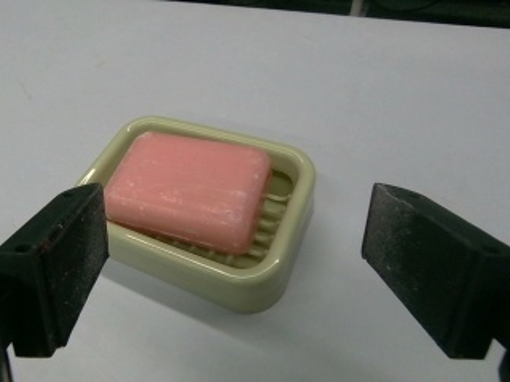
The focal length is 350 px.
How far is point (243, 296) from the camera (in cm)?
15.6
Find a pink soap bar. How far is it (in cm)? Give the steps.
Location: (188, 191)
Edge pixels: (117, 167), (260, 205)
Apparent size = sqrt((260 - 117)**2 + (205 - 167)**2) = 148 px
Actual size ~ 7.5 cm
Depth = focal length * actual size / apparent size = 350 * 7.5 / 148 = 17.7 cm
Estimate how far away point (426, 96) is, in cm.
23.7
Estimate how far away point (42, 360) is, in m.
0.171
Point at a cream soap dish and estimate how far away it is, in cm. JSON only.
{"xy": [220, 279], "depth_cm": 15.2}
